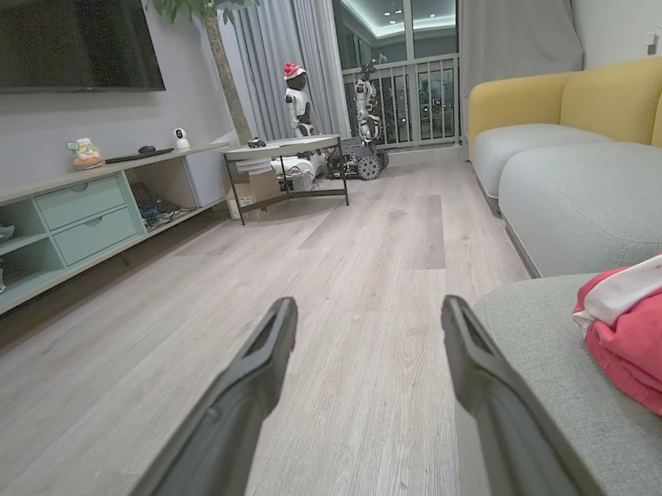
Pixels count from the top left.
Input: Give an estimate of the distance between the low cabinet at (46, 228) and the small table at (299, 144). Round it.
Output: Best guess: 1.3m.
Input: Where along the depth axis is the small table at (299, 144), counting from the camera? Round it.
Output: It's 2.3m away.
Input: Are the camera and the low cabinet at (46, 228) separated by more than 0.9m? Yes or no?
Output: yes
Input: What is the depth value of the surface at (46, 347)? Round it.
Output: I'd say 1.4m.
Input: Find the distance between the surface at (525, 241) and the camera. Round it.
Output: I'd estimate 1.2m.
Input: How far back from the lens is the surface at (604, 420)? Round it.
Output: That's 0.3m.
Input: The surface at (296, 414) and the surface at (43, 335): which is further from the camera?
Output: Farther: the surface at (43, 335)
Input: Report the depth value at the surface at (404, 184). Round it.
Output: The surface at (404, 184) sits about 2.9m away.
